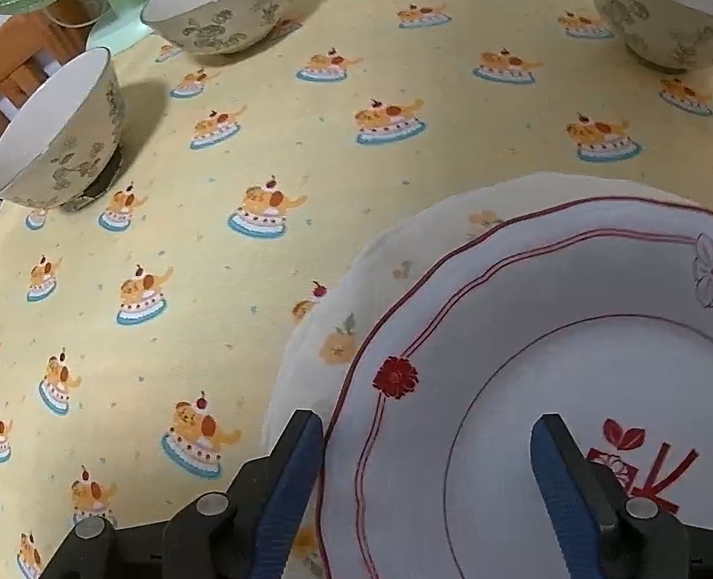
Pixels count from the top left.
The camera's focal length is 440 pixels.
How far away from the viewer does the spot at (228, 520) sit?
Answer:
73 millimeters
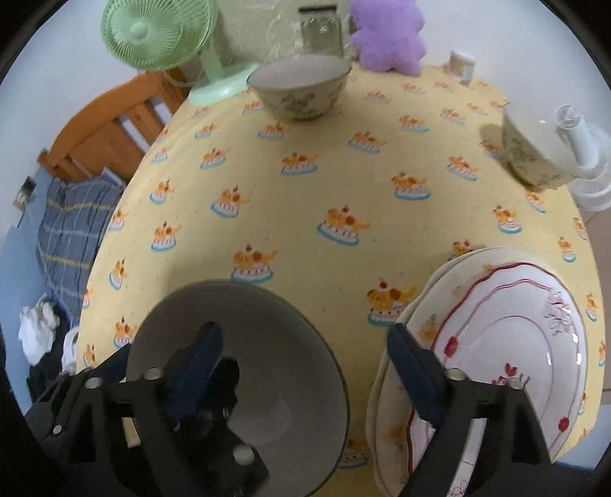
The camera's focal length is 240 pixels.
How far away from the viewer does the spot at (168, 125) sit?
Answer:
331 millimeters
